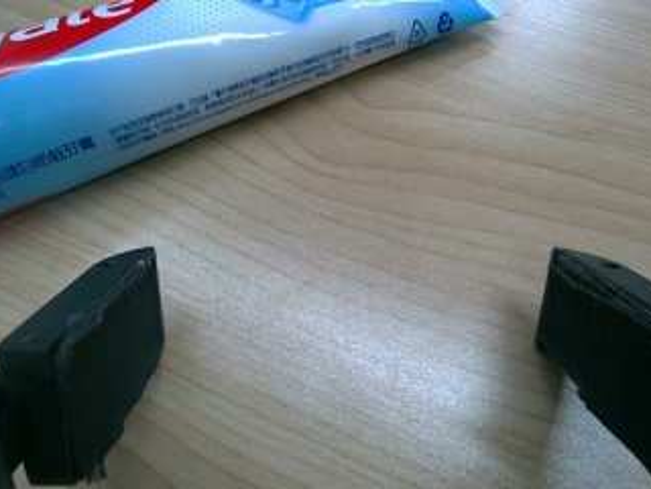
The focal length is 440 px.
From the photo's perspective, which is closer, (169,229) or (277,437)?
(277,437)

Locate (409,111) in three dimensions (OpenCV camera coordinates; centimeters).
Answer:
(2.6, -4.1, 13.5)

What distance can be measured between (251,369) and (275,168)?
56 millimetres

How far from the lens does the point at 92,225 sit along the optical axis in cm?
11.5

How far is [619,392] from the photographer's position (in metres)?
0.069

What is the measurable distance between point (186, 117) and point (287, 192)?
0.033m

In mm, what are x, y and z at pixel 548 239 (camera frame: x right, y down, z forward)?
(58, -1, 116)

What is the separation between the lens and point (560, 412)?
0.097 m

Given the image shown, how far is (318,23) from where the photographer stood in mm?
120

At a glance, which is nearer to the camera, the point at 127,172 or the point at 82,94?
the point at 82,94

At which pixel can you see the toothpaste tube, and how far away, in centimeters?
(135, 82), 10.3 centimeters

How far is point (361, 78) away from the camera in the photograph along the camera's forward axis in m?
0.141

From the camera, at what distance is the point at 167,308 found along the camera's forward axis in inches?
4.14

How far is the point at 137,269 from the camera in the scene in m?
0.078

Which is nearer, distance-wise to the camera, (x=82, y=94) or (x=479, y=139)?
(x=82, y=94)

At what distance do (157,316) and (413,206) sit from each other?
0.230 ft

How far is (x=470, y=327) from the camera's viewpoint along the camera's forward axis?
0.345 feet

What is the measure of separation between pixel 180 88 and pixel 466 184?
0.080m
